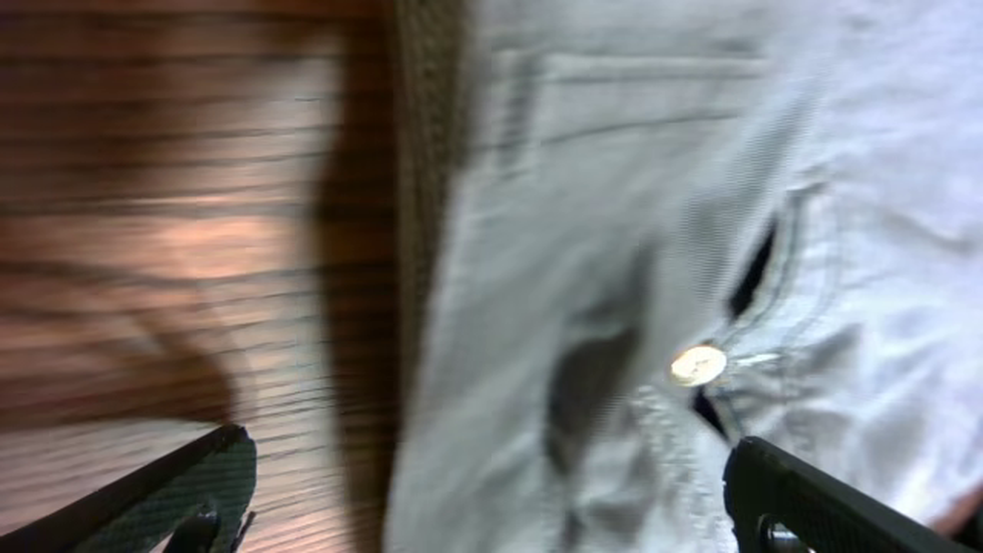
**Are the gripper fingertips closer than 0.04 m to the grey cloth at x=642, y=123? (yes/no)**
No.

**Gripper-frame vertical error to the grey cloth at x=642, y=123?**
Up by 0.056 m.

